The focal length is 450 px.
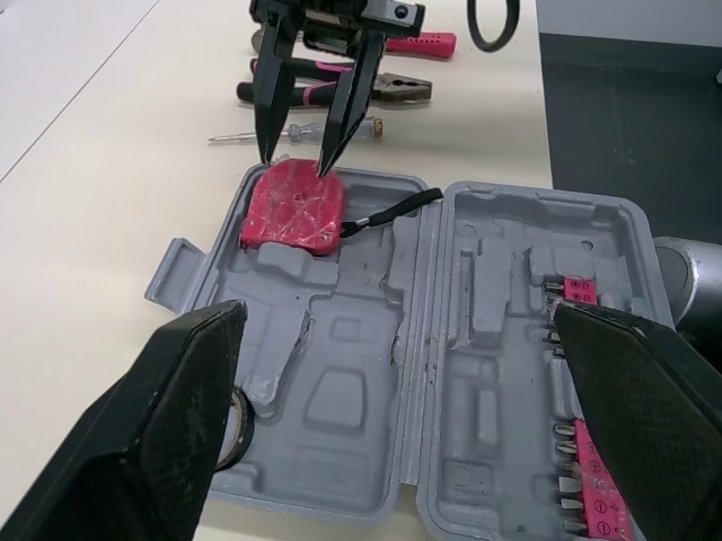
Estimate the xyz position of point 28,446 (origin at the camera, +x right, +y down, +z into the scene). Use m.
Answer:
(-0.161, 0.085, 0.213)

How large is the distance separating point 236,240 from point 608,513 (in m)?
0.23

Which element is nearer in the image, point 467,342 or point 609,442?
point 609,442

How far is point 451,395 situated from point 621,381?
143 millimetres

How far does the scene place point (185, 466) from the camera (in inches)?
2.62

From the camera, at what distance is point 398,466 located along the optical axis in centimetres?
19.1

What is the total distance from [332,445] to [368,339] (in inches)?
2.22

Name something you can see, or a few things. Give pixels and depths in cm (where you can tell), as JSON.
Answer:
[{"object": "pink-handled hammer", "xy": [419, 44]}, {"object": "small screwdriver", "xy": [293, 133], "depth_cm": 33.2}]

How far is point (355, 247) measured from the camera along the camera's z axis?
26.9cm

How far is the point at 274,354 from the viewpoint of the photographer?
0.741ft

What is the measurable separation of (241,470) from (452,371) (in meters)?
0.11

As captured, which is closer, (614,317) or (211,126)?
(614,317)

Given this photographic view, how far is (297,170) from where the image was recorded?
28.2 cm

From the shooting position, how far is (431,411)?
0.659ft

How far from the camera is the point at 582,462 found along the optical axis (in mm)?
190

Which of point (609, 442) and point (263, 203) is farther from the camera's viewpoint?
point (263, 203)

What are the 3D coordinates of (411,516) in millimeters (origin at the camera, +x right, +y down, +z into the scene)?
(22, 107, 192)

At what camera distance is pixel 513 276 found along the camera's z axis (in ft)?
0.82
